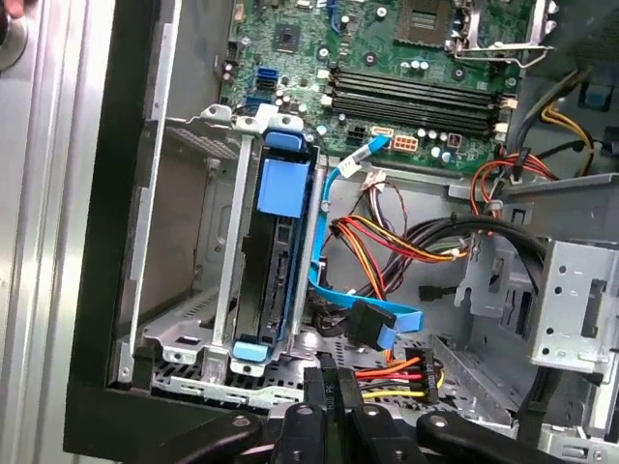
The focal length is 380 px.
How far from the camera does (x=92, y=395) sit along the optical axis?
180 millimetres

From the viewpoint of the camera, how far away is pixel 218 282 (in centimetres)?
34.8

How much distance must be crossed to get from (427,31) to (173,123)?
0.777 feet

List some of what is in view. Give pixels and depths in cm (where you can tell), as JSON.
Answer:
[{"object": "metal drive cage", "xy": [218, 291]}, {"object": "disk", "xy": [280, 261], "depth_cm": 19.5}, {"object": "blue data cable", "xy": [340, 298]}]

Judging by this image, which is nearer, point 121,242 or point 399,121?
point 121,242

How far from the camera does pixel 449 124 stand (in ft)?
1.032

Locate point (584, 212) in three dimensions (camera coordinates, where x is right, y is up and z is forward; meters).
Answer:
(0.154, 0.014, 0.211)

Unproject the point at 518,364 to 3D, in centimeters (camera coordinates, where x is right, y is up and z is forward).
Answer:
(14.0, -8.6, 25.4)

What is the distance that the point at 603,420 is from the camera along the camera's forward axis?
0.185 metres

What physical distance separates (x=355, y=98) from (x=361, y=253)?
0.436 feet

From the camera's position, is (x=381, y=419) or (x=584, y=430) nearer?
(x=381, y=419)

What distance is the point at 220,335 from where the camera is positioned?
7.68 inches

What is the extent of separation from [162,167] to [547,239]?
0.815 feet

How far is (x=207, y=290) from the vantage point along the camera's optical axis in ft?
1.062

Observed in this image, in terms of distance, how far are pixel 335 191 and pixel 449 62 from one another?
5.66 inches

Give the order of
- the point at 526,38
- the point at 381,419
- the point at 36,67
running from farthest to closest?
the point at 36,67 → the point at 526,38 → the point at 381,419

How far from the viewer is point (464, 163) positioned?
322 mm

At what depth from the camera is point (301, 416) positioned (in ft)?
0.354
